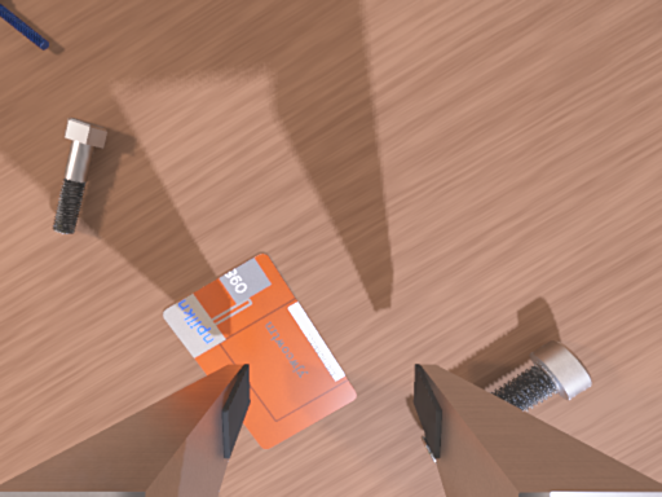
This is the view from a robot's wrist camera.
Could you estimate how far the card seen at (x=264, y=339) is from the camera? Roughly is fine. 7 inches
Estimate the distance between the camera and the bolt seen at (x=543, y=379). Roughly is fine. 7 inches
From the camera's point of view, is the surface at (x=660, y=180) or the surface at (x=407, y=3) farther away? The surface at (x=660, y=180)
